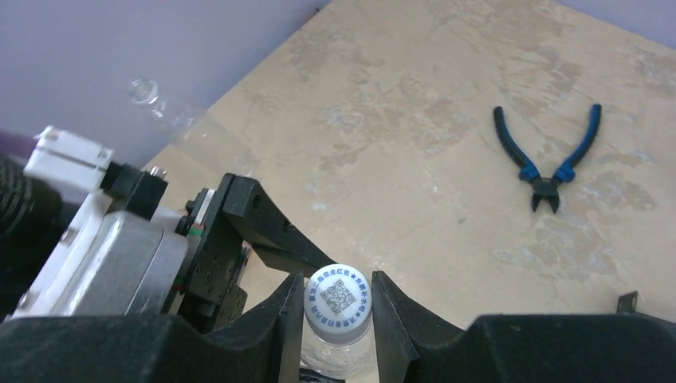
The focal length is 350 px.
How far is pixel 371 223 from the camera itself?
457 millimetres

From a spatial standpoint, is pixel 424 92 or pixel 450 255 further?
pixel 424 92

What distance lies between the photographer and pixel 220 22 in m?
0.593

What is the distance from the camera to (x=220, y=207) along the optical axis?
16.9 centimetres

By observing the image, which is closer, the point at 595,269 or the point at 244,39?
the point at 595,269

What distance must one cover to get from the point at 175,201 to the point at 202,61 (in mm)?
254

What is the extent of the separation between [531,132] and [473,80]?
11.4cm

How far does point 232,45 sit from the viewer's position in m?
0.631

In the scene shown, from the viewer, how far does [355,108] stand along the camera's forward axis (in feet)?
1.768

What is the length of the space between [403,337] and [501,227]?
1.220ft

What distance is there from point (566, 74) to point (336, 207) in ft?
1.154

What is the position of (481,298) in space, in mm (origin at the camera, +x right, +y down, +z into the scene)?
(152, 113, 381)

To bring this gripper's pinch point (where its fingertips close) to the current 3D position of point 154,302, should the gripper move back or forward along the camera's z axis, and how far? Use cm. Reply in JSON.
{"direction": "back", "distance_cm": 4.2}

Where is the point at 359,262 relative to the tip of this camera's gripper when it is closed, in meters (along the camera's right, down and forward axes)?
(0.022, 0.050, 0.295)

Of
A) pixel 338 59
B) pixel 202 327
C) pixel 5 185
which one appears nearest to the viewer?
pixel 5 185

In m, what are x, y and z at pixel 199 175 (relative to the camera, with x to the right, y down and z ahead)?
(-0.248, -0.034, 0.593)

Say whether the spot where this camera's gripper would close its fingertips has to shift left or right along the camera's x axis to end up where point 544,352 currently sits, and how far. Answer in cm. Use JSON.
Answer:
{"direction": "right", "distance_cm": 2.1}

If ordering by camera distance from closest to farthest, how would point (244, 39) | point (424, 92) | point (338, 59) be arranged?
point (424, 92), point (338, 59), point (244, 39)

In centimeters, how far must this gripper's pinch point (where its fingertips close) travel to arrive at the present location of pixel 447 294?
28.6

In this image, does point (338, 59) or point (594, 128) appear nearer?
point (594, 128)

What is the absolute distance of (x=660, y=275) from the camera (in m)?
0.337

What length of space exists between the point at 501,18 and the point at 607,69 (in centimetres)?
16.6

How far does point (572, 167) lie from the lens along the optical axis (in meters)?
0.387

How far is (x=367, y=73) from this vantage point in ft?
1.837

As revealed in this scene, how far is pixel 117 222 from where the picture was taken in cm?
10.0

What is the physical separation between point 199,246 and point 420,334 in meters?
0.121

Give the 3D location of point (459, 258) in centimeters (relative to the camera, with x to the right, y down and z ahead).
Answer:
(13.5, 7.3, 40.4)
